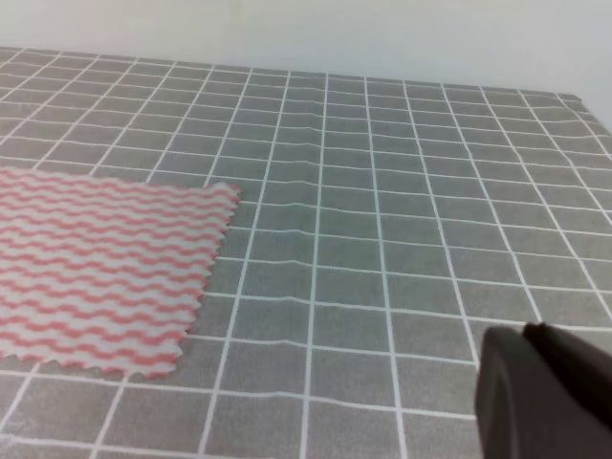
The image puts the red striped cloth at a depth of 371 millimeters.
